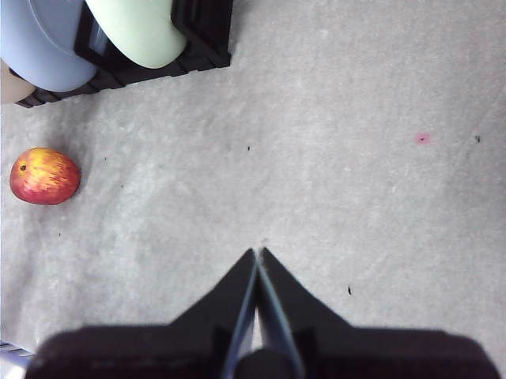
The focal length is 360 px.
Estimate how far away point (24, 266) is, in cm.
50.4
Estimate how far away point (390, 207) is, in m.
0.281
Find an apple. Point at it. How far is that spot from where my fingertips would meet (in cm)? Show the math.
Where the fingertips would meet: at (259, 257), depth ≈ 13.4 cm
Apple: at (44, 175), depth ≈ 43.0 cm
Ahead = object depth − fingertip depth = 43.0 − 13.4 = 29.6 cm
Right of the fingertips ≈ -25.7 cm
Down from the fingertips ≈ -4.1 cm
Total distance = √(ahead² + right² + down²) = √(29.6² + (-25.7)² + (-4.1)²) = 39.4 cm
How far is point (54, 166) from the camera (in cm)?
43.8
